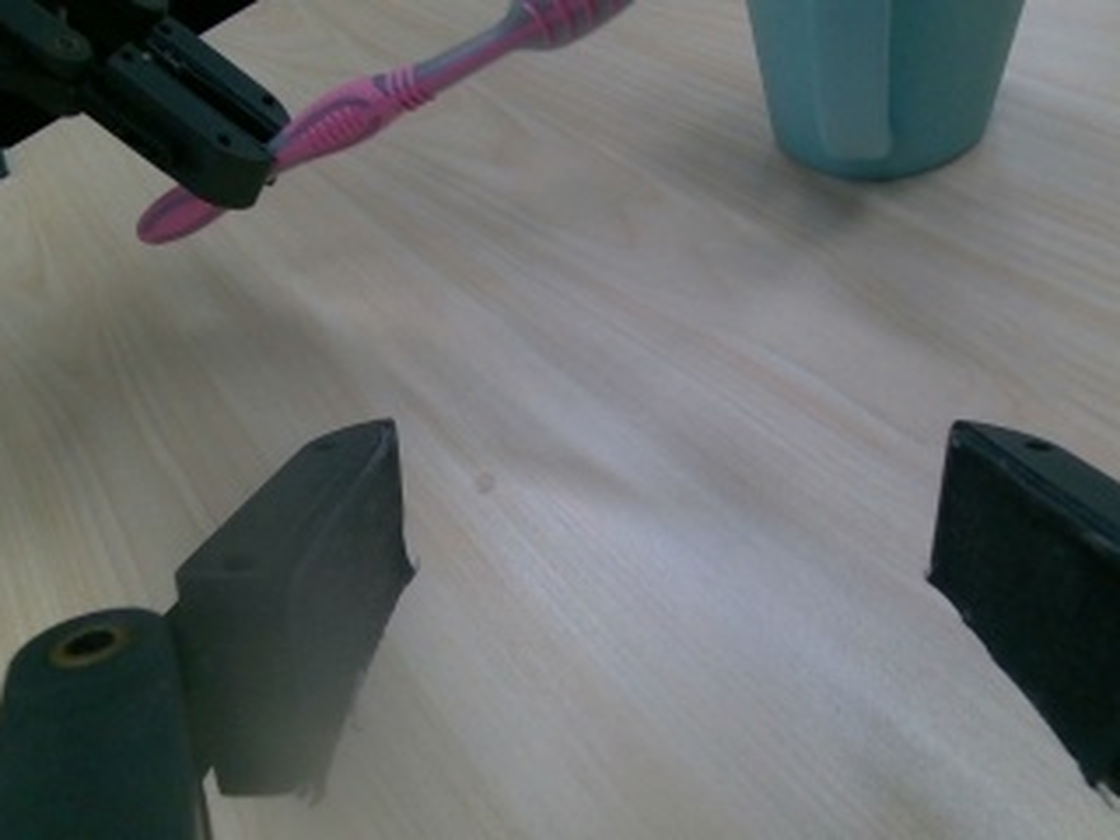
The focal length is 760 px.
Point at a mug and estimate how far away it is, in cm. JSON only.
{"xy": [883, 68], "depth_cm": 17.2}
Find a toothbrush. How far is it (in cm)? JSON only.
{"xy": [327, 127], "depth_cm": 17.7}
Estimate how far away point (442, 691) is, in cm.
17.3
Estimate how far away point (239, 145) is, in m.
0.185
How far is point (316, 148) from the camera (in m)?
0.183
